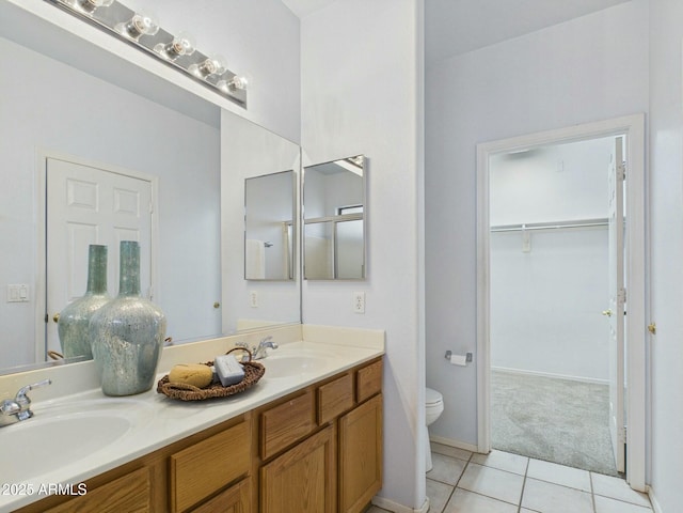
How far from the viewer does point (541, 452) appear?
248 cm

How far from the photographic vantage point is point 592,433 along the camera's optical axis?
109 inches

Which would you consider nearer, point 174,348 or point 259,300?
point 174,348

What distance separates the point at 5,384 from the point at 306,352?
3.85ft

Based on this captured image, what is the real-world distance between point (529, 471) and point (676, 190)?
1783 mm

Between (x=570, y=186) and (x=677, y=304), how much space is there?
300cm

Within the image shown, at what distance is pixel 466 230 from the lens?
8.63 ft

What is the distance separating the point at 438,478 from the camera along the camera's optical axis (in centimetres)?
221

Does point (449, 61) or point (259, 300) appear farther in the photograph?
point (449, 61)

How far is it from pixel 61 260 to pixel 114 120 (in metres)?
0.55

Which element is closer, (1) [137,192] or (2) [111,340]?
(2) [111,340]

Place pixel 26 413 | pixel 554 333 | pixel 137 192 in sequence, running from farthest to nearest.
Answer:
pixel 554 333 → pixel 137 192 → pixel 26 413

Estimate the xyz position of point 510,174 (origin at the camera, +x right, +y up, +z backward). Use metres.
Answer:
(2.08, 1.00, -4.45)

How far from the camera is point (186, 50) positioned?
1.59 m

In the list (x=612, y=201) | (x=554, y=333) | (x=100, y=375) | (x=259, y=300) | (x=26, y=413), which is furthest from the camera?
(x=554, y=333)

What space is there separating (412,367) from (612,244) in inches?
68.0

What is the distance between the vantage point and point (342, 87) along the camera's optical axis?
2105 mm

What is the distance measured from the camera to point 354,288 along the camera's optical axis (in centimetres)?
201

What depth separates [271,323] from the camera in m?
2.03

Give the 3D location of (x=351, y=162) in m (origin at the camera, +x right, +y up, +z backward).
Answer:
(0.06, 0.52, -2.03)

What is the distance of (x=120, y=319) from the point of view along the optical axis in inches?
45.0

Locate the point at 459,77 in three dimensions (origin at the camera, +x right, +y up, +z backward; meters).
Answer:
(0.88, 1.34, -2.71)

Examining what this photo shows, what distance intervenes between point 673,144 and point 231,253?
2106mm
